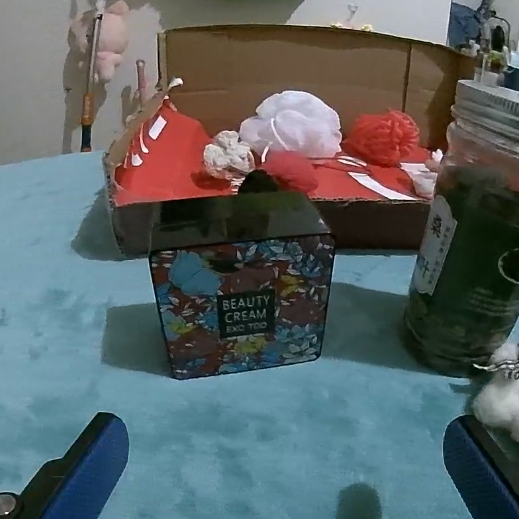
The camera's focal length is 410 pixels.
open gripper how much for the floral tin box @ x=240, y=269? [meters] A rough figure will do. Approx. 0.07 meters
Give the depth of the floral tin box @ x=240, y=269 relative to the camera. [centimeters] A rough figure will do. Approx. 15 centimeters
